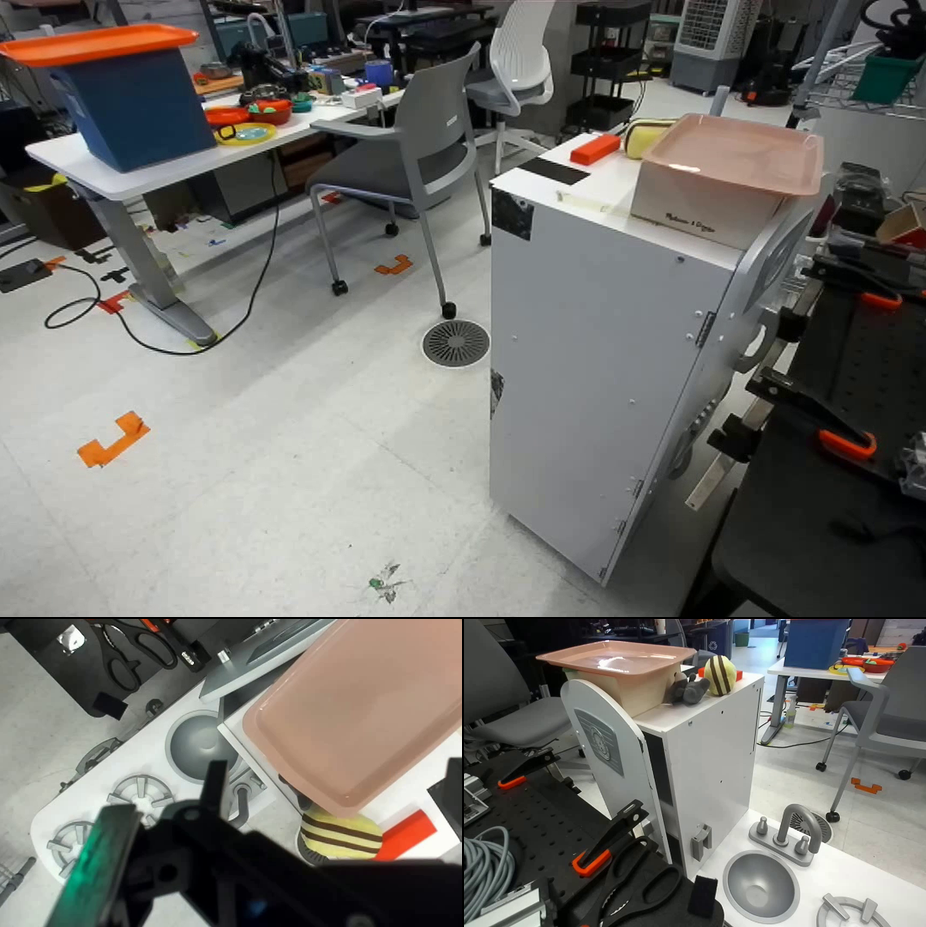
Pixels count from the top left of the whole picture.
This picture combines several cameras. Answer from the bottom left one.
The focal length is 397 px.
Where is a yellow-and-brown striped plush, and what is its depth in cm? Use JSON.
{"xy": [340, 836], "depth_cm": 41.3}
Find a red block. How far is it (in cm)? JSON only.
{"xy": [408, 834], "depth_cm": 47.1}
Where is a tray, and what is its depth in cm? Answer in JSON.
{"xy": [381, 683], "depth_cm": 35.8}
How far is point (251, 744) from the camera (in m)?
0.431
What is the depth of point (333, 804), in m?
0.381
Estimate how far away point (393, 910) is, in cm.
8.2
